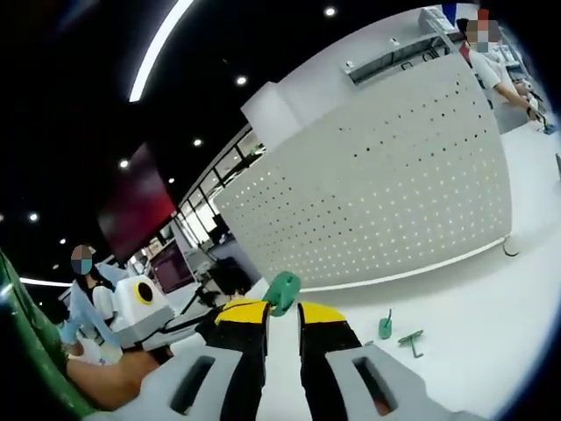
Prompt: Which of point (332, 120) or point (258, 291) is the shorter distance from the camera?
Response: Of point (258, 291) and point (332, 120), the one nearer the lens is point (332, 120).

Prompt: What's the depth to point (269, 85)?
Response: Measured from the camera, point (269, 85) is 7.5 feet away.

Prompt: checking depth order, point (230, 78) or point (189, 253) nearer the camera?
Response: In the depth comparison of point (230, 78) and point (189, 253), the closer one is point (230, 78).

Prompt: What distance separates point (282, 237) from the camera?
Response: The depth of point (282, 237) is 1.5 feet.

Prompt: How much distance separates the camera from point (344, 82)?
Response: Point (344, 82) lies at roughly 6.6 feet from the camera.

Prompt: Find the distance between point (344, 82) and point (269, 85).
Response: The Euclidean distance from point (344, 82) to point (269, 85) measures 3.6 feet.

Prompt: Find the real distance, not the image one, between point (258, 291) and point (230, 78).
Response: A straight line from point (258, 291) to point (230, 78) would be 10.7 feet long.

